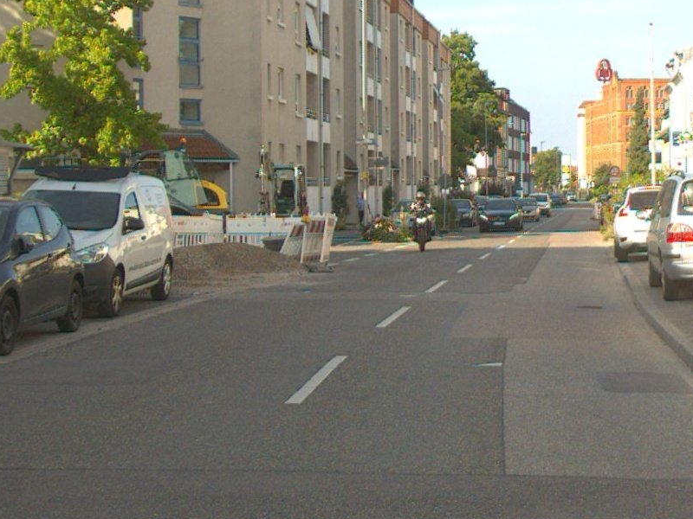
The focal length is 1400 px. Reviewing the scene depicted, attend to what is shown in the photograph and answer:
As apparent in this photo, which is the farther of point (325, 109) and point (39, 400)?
point (325, 109)

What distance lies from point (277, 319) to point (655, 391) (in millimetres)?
6961

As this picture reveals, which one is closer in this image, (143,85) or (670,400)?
(670,400)

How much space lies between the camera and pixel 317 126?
60237 mm

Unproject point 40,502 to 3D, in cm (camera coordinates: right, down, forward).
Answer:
(-148, 112, 701)

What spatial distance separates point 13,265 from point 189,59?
37.9 m

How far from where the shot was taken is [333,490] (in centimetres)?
716

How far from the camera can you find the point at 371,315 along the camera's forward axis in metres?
17.9

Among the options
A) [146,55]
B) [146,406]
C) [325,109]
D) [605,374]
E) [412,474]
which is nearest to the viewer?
[412,474]

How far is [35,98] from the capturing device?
40.2m

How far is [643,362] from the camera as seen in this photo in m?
13.0

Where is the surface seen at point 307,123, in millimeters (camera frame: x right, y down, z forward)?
(-1597, -5422, 58445)

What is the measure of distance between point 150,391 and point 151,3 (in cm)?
3232

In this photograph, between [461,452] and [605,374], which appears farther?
[605,374]

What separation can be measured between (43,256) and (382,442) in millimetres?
7141

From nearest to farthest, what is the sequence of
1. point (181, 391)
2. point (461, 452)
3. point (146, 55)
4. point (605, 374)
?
point (461, 452)
point (181, 391)
point (605, 374)
point (146, 55)

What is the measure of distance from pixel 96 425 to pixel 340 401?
6.09ft

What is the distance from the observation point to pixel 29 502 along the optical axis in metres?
7.02

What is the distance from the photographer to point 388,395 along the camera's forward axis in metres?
10.6

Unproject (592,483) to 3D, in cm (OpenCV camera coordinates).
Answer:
(131, 114, 741)

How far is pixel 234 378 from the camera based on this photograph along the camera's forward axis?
1176 cm

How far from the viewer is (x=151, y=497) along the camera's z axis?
7116 mm

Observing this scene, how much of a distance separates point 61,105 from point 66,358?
2849cm
